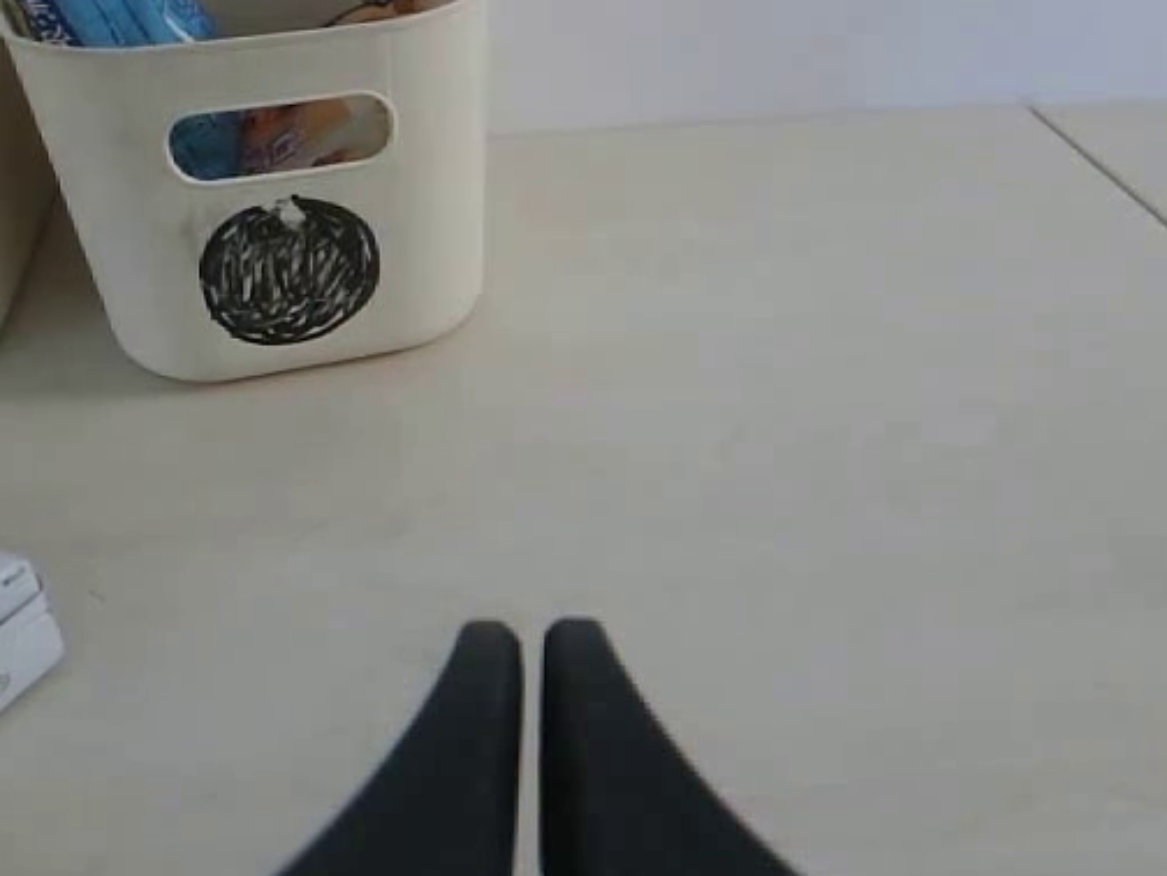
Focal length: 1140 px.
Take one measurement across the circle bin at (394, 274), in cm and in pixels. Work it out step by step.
True size ≈ 15.7 cm
Edge pixels: (42, 133), (482, 133)
Apparent size = 482 − 42 = 440 px
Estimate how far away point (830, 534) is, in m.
0.39
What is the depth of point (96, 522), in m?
0.40
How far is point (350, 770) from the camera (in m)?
0.32
